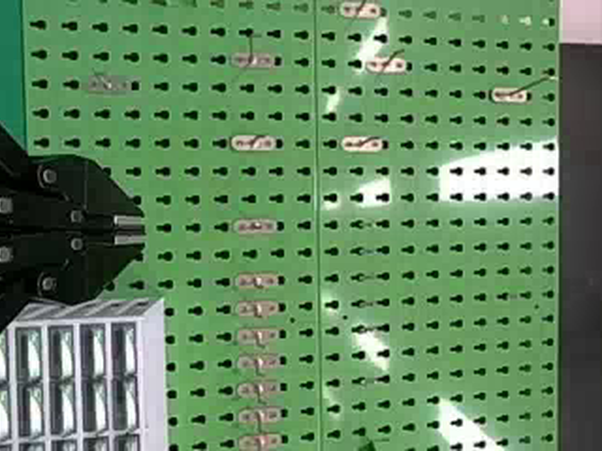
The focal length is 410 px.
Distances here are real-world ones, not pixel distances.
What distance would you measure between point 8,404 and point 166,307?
0.253m

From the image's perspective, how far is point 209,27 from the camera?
2.346 ft

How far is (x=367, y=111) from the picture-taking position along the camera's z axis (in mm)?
755

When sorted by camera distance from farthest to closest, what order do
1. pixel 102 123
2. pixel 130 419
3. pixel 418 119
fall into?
pixel 418 119 > pixel 102 123 > pixel 130 419

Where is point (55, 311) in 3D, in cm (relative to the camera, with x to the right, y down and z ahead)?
(-37.1, 12.9, 61.2)

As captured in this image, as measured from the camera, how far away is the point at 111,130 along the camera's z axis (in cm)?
69.9

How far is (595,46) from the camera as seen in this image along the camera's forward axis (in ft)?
2.845

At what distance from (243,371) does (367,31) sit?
0.667 metres

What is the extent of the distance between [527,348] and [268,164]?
63.3cm

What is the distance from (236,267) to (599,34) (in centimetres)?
91.6

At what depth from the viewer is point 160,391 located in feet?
2.221

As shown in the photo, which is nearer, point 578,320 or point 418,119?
point 418,119

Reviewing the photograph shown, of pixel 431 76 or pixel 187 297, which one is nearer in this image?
pixel 187 297

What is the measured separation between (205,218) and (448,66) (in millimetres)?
540

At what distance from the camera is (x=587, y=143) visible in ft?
2.877

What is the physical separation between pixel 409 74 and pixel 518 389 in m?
0.662

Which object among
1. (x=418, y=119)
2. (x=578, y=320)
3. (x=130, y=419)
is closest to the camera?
(x=130, y=419)

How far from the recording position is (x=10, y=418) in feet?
1.803

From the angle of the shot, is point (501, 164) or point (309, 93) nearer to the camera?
point (309, 93)

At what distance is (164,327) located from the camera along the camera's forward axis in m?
0.707

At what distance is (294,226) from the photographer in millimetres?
743

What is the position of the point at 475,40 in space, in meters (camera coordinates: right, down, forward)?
(0.336, -0.358, 0.777)

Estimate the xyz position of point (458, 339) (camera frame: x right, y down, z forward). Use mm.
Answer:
(308, 223, 788)
